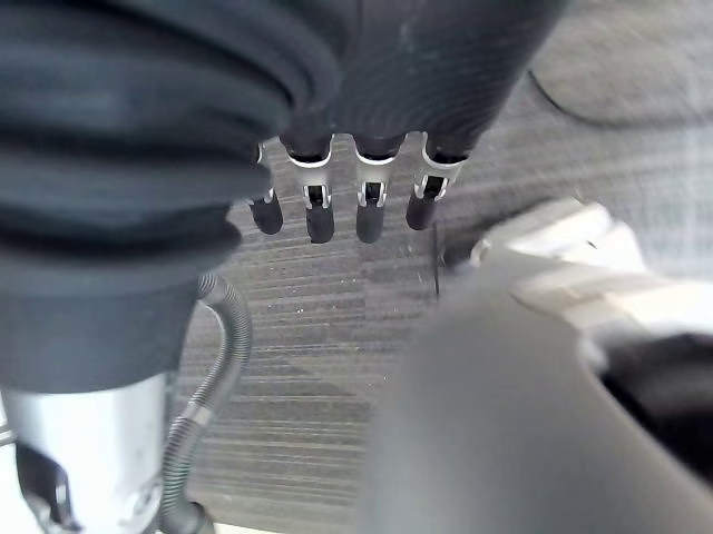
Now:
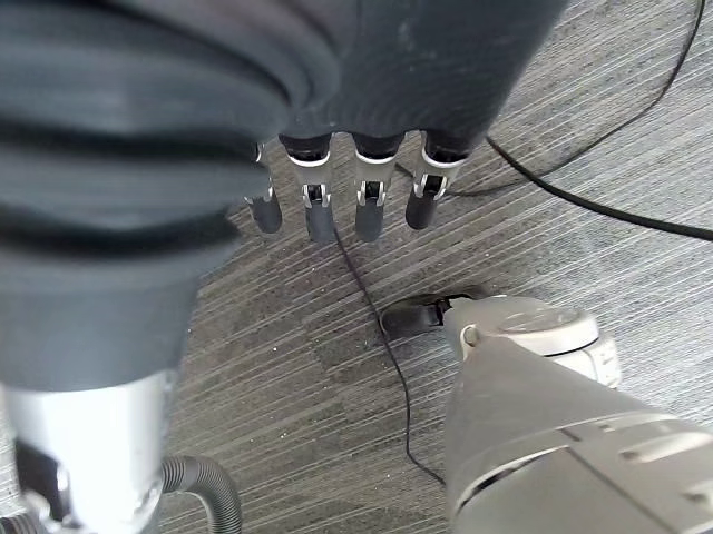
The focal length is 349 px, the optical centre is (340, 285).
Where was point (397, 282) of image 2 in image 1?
[466, 195]
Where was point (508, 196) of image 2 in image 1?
[627, 135]
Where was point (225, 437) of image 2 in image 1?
[246, 296]
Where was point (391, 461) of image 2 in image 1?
[393, 366]
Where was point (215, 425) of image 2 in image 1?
[240, 282]
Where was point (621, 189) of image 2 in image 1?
out of view
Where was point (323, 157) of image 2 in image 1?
on the gripper
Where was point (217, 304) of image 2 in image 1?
[275, 163]
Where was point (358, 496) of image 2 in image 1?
[350, 386]
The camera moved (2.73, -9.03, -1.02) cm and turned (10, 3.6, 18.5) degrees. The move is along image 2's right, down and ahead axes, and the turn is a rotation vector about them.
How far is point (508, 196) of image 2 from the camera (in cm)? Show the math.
In image 1: (627, 135)
Lens distortion: small
With the camera's turn undone = (627, 135) rotated by (-10, -3.6, -18.5) degrees = (528, 138)
Disparity in y = 138 - 196 = -58 px
Pixels from centre = 138 - 285 = -147 px
Depth = (focal length * move down - pixels from centre * move ahead) / disparity = (349 * (-9.03) - (-147) * (-1.02)) / (-58) = (-3151.47 - 149.94) / (-58) = -3301.41 / (-58) = 56.9 cm
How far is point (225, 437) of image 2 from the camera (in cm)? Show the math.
In image 1: (246, 296)
Lens distortion: small
With the camera's turn undone = (246, 296) rotated by (-10, -3.6, -18.5) degrees = (238, 392)
Disparity in y = 392 - 437 = -45 px
Pixels from centre = 392 - 285 = 107 px
Depth = (focal length * move down - pixels from centre * move ahead) / disparity = (349 * (-9.03) - 107 * (-1.02)) / (-45) = (-3151.47 - (-109.14)) / (-45) = -3042.33 / (-45) = 67.6 cm
